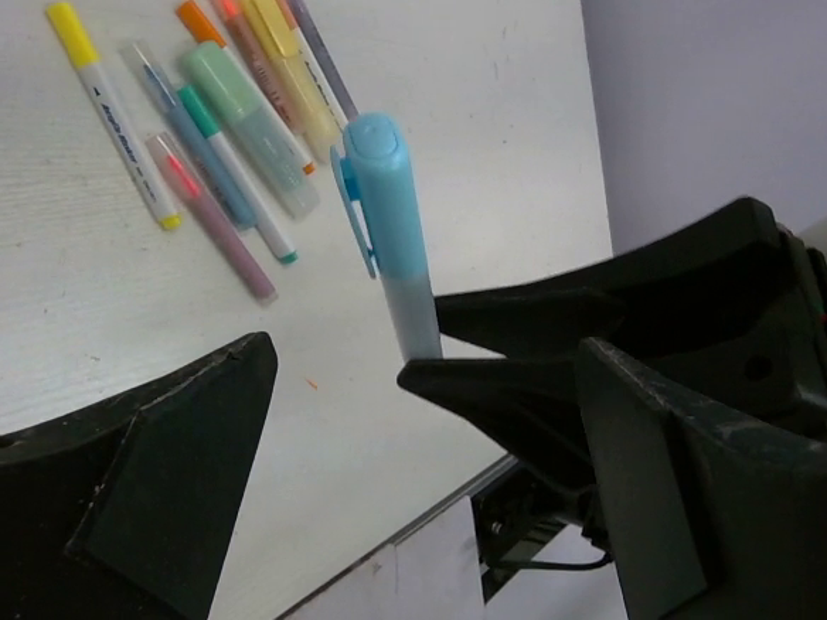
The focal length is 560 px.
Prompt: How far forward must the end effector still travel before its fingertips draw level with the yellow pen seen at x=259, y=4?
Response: 10.7 in

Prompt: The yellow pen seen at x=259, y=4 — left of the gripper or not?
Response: yep

